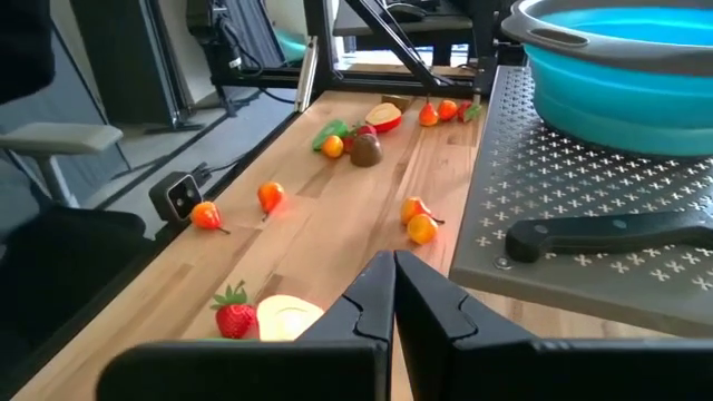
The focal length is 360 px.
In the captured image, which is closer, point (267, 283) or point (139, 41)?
point (267, 283)

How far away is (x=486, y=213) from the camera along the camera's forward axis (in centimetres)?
20.9

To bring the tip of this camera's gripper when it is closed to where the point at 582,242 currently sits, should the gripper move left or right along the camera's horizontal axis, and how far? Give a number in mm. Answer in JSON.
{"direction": "right", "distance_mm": 95}

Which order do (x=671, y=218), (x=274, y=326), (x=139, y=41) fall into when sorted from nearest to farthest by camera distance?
(x=671, y=218) < (x=274, y=326) < (x=139, y=41)

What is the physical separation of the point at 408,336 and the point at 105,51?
3003mm

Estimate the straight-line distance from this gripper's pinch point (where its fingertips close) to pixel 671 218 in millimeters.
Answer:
159

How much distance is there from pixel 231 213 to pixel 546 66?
0.367 meters

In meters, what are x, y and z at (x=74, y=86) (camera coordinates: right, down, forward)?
(-1.586, -0.622, 1.960)

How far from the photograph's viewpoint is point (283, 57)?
11.457 feet

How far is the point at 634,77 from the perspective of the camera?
0.636ft

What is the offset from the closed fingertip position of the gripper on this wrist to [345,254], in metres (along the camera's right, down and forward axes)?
(-0.029, 0.038, 0.269)

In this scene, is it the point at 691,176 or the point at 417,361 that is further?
the point at 691,176

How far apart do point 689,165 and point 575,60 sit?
0.357ft

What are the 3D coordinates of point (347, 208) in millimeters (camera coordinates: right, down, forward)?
(-20, 11, 441)

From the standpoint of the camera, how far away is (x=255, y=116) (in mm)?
2635

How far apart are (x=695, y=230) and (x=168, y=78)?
2890 millimetres

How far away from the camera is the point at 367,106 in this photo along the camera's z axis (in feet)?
2.230

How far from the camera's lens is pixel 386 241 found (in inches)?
15.43

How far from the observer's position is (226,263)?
37.8 cm

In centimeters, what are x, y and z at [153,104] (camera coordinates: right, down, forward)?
(-148.2, -67.4, 252.8)

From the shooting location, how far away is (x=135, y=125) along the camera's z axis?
264.7 centimetres

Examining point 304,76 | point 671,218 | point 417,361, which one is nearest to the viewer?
point 417,361

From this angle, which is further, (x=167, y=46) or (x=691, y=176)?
(x=167, y=46)

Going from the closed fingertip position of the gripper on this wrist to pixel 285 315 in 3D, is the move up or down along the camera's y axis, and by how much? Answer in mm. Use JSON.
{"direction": "down", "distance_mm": 72}

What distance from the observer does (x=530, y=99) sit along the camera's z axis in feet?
1.086

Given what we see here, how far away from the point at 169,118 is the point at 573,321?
2.845 m

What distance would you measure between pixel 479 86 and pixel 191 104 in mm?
2595
